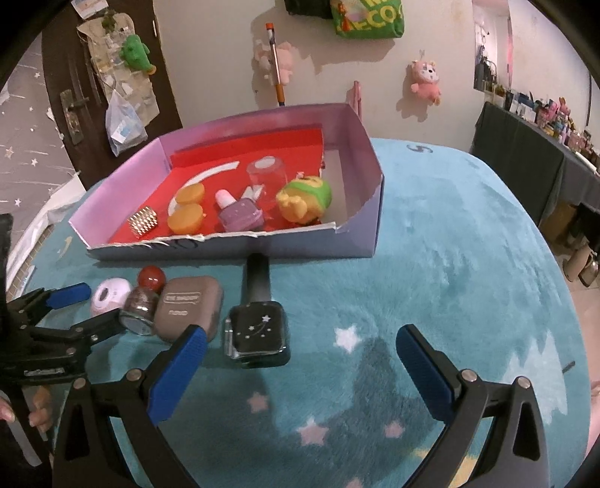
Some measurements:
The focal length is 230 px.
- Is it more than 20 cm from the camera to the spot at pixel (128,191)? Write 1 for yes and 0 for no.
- 1
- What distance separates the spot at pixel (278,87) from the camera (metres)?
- I'd estimate 0.855 m.
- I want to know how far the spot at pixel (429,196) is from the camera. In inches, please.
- Looks like 8.2 in.
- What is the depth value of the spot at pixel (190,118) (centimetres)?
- It's 110.5 cm away.
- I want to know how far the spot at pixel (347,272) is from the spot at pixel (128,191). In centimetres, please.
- About 31.2 cm, straight-line.
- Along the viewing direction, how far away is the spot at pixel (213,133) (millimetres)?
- That's 295 mm.
